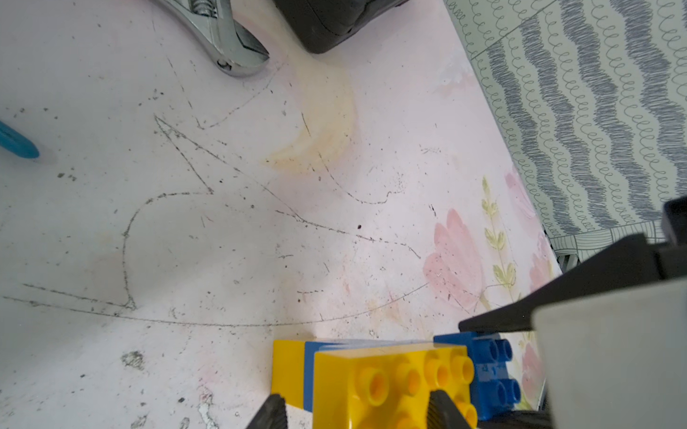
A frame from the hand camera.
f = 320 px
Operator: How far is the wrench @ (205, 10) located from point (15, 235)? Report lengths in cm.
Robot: approx 15.9 cm
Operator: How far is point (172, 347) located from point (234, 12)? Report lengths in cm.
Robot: approx 21.6 cm
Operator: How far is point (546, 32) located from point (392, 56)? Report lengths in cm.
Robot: approx 29.8 cm
